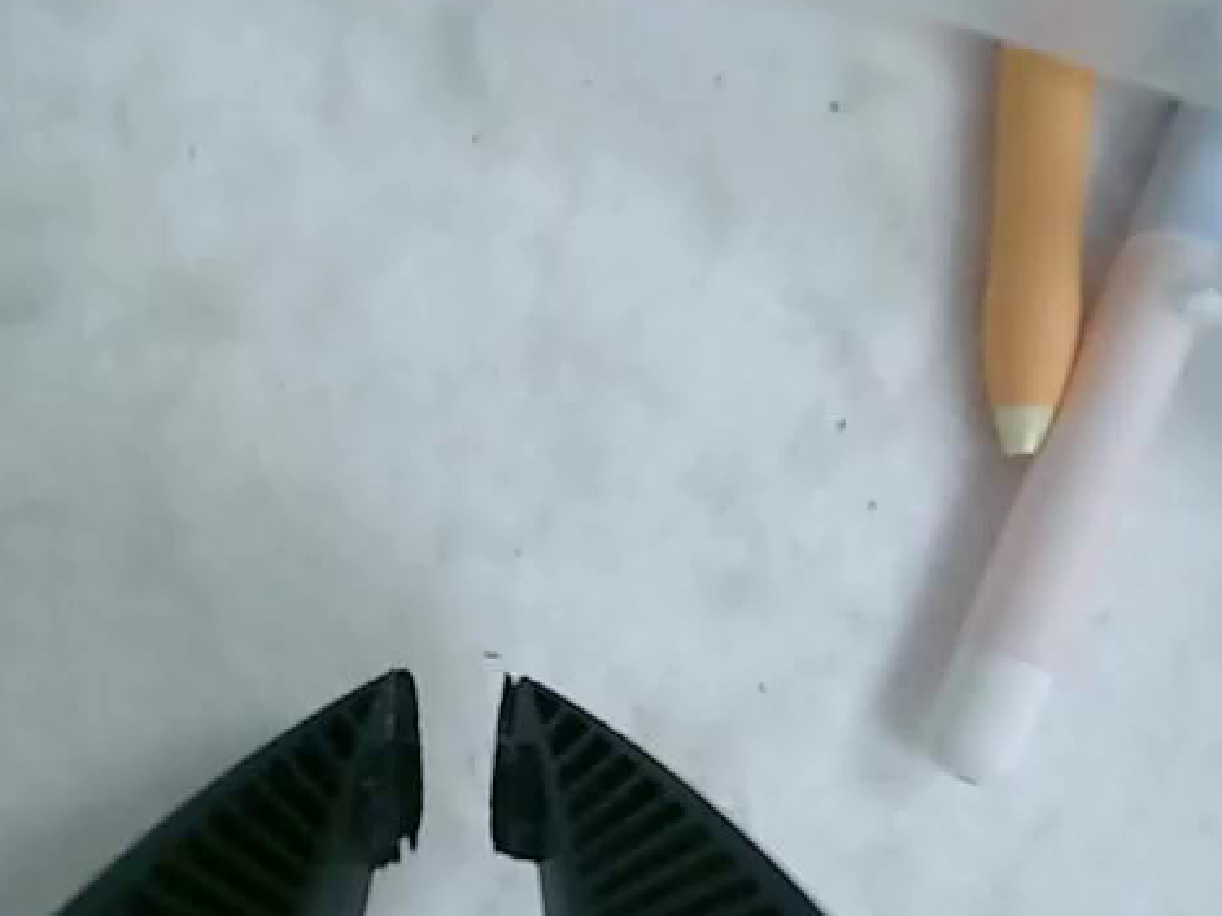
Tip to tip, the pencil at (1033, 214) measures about 0.062 metres.
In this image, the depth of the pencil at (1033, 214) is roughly 0.183 metres.
